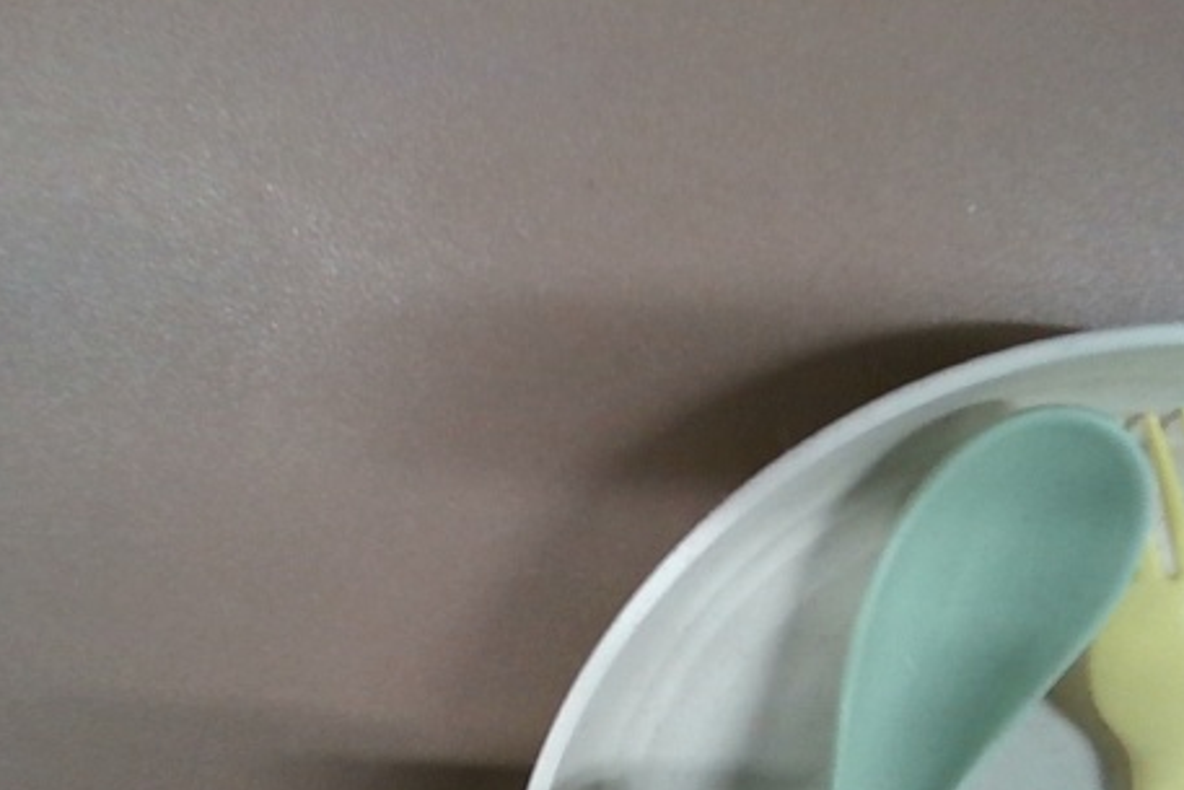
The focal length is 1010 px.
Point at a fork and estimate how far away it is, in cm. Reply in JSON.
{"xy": [1177, 659], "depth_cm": 16.0}
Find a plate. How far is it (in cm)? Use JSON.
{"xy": [693, 723], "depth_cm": 17.5}
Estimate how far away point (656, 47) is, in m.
0.155
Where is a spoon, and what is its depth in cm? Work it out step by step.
Position in the image: (1003, 568)
Edges: (857, 617), (1017, 719)
Apparent size = √((1017 − 857)² + (719 − 617)²) = 190 px
Physical size ≈ 3.0 cm
Depth = focal length × physical size ÷ apparent size = 1010 × 3.0 ÷ 190 = 15.9 cm
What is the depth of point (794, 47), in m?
0.155
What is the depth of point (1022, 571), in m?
0.155
